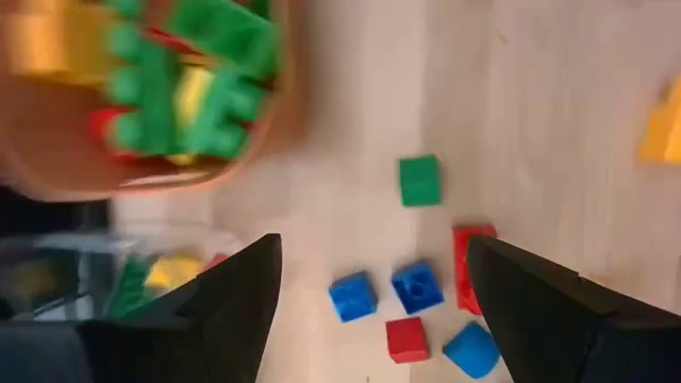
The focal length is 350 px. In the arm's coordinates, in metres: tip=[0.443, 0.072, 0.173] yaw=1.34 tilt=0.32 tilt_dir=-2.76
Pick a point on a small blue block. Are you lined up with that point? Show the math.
Small blue block: pixel (415, 281)
Spot straight below the gripper: (397, 199)
Gap right in the picture ≈ 0.016 m
Gap up in the picture ≈ -0.064 m
Picture right, in the arm's axes = (cos(yaw), sin(yaw)) = (cos(1.34), sin(1.34)) = (0.229, 0.973)
Picture up, in the arm's axes = (-sin(yaw), cos(yaw)) = (-0.973, 0.229)
Move = gap right × picture right + gap up × picture up = 0.016 × (0.229, 0.973) + (-0.064) × (-0.973, 0.229) = (0.066, 0.001) m
New position = tip + move = (0.443, 0.072) + (0.066, 0.001) = (0.509, 0.073) m
Distance to move = √(0.066² + 0.001²) = 0.066 m
Lined up (within 0.02 m)? 0.066 ≥ 0.02, so no
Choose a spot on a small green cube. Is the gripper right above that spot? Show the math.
Small green cube: pixel (419, 169)
Spot straight below the gripper: (397, 199)
Gap right in the picture ≈ 0.018 m
Gap up in the picture ≈ 0.024 m
Picture right, in the arm's axes = (cos(yaw), sin(yaw)) = (cos(1.34), sin(1.34)) = (0.229, 0.973)
Picture up, in the arm's axes = (-sin(yaw), cos(yaw)) = (-0.973, 0.229)
Move = gap right × picture right + gap up × picture up = 0.018 × (0.229, 0.973) + 0.024 × (-0.973, 0.229) = (-0.019, 0.023) m
New position = tip + move = (0.443, 0.072) + (-0.019, 0.023) = (0.424, 0.095) m
Distance to move = √((-0.019)² + 0.023²) = 0.030 m
Lined up (within 0.02 m)? 0.030 ≥ 0.02, so no
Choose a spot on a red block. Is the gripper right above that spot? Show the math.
Red block: pixel (408, 344)
Spot straight below the gripper: (397, 199)
Gap right in the picture ≈ 0.010 m
Gap up in the picture ≈ -0.119 m
Picture right, in the arm's axes = (cos(yaw), sin(yaw)) = (cos(1.34), sin(1.34)) = (0.229, 0.973)
Picture up, in the arm's axes = (-sin(yaw), cos(yaw)) = (-0.973, 0.229)
Move = gap right × picture right + gap up × picture up = 0.010 × (0.229, 0.973) + (-0.119) × (-0.973, 0.229) = (0.118, -0.018) m
New position = tip + move = (0.443, 0.072) + (0.118, -0.018) = (0.561, 0.054) m
Distance to move = √(0.118² + (-0.018)²) = 0.119 m
Lined up (within 0.02 m)? 0.119 ≥ 0.02, so no
